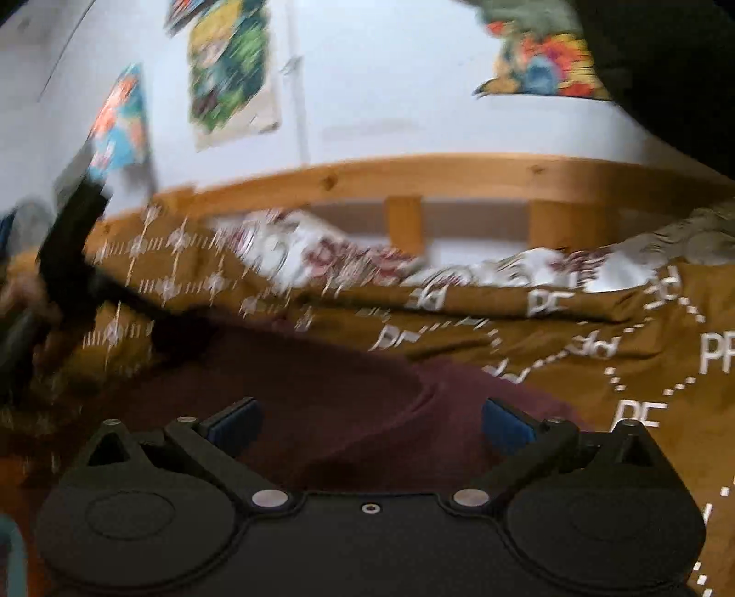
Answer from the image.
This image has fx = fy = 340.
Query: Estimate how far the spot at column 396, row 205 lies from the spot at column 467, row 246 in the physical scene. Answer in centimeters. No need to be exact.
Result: ~11 centimeters
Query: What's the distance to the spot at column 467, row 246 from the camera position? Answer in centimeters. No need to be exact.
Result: ~46 centimeters
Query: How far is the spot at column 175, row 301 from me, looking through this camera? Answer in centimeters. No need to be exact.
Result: ~41 centimeters
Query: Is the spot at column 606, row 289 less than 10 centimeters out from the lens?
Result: no
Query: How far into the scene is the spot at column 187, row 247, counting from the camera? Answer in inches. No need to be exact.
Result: ~18 inches
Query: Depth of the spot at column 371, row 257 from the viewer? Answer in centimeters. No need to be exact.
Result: ~46 centimeters
